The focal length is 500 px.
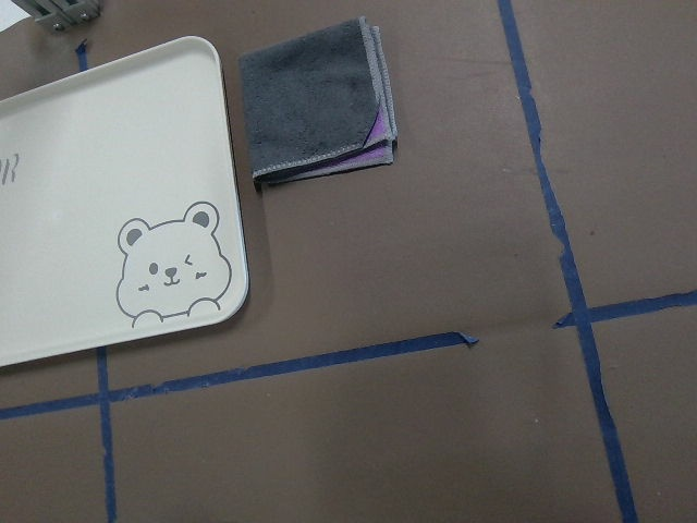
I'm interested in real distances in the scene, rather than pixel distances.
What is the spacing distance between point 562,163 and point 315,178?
194 millimetres

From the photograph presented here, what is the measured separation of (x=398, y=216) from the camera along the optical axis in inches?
15.79

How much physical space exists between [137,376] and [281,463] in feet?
0.488

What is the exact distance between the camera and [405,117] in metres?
0.413

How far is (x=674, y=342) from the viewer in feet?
1.111

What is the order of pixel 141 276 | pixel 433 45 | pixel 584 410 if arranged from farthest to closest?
pixel 141 276 > pixel 433 45 > pixel 584 410

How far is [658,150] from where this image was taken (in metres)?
0.361

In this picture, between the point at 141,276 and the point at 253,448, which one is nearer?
the point at 253,448

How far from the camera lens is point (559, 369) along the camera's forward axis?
0.354 meters

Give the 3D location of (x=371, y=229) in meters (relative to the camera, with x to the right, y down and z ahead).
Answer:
(0.018, -0.025, 0.405)

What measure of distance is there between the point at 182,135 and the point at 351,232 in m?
0.188

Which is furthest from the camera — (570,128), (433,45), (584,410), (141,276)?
(141,276)

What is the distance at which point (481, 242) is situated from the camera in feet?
1.251

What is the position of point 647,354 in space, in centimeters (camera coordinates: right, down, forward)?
(20.2, 6.4, 34.2)

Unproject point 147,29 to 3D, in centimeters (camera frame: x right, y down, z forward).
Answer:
(-19.9, -22.6, 49.5)

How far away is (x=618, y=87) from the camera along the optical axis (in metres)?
0.375

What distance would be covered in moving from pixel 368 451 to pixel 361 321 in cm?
9.7

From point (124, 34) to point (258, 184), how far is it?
226 millimetres

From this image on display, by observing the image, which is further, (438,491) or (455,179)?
(455,179)

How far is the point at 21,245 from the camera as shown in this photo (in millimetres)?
489

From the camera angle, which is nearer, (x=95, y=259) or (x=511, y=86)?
(x=511, y=86)

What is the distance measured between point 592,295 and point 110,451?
1.338 feet

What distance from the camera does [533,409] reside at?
35.4 cm
